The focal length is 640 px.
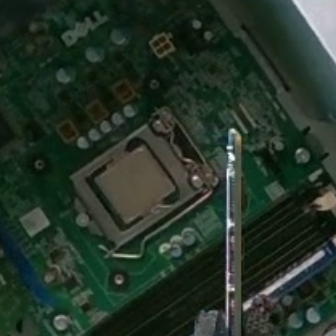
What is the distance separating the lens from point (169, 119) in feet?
1.105

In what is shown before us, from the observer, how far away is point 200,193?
34.2 cm

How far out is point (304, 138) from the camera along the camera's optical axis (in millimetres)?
344

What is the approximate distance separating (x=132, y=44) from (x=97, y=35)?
1.9 cm

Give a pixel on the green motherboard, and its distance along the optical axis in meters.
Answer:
(52, 97), 0.342 meters

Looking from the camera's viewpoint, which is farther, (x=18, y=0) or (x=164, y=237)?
(x=164, y=237)

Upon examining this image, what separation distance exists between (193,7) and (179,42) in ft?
0.067

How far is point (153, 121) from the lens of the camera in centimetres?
33.9

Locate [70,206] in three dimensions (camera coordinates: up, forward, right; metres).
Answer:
(-0.020, 0.349, -0.052)

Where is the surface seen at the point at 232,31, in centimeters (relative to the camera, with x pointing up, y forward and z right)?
(7.4, 33.9, 3.5)

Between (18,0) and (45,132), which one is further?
(45,132)

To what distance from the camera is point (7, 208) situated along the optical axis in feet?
1.150

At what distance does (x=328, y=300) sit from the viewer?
349 millimetres

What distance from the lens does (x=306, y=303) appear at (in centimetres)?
34.5

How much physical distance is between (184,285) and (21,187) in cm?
10.1

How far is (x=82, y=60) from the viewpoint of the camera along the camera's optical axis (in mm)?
339

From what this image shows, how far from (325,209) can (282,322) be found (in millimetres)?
65

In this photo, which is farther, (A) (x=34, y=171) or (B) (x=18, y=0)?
(A) (x=34, y=171)
